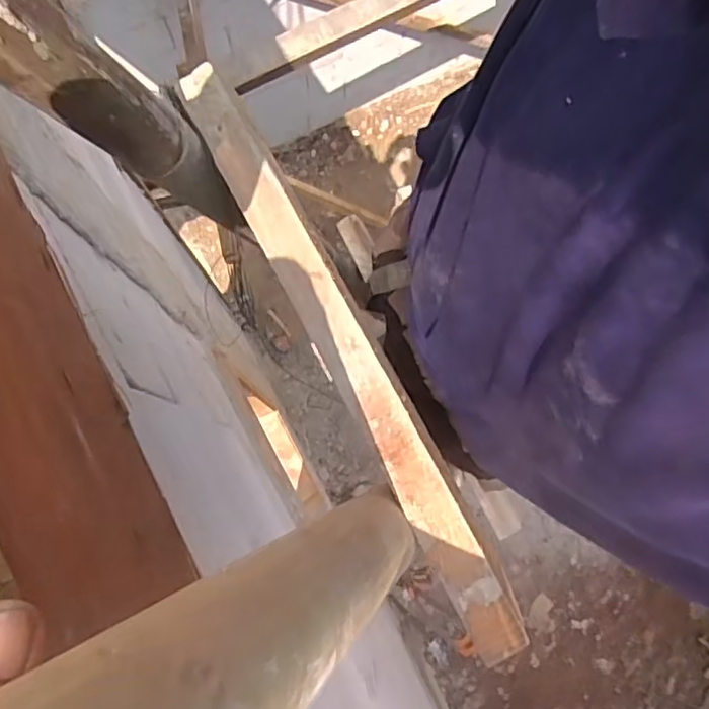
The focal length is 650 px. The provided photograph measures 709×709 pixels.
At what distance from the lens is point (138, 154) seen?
452 mm

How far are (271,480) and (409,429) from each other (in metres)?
0.998

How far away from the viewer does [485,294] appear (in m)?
0.358

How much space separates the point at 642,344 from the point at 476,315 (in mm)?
159

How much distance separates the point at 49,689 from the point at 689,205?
0.706ft

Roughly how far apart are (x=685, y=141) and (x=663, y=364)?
0.074m

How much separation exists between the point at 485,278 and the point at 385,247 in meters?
0.393

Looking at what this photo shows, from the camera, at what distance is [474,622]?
1.469 feet

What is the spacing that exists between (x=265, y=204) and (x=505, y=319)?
23.0cm

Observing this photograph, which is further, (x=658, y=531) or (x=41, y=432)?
(x=41, y=432)

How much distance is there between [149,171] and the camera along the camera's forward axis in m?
0.479

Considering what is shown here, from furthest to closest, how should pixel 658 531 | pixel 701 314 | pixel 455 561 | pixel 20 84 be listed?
1. pixel 455 561
2. pixel 20 84
3. pixel 658 531
4. pixel 701 314

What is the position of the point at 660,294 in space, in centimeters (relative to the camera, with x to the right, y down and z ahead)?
(10.3, -2.0, 21.8)

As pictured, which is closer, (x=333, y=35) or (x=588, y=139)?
(x=588, y=139)

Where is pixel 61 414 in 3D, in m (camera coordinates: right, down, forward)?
(-0.176, 0.036, 0.387)

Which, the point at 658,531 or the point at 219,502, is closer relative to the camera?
the point at 658,531

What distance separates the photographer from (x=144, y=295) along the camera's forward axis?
1.073 metres

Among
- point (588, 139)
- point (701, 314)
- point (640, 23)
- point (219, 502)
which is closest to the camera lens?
point (640, 23)

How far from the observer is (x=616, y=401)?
24.7 centimetres

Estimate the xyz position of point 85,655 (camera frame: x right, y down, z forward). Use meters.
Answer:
(-0.066, 0.074, 0.158)

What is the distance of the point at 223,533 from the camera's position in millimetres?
1305

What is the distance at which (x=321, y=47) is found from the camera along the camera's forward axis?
2276 mm

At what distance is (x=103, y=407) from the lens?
0.465m
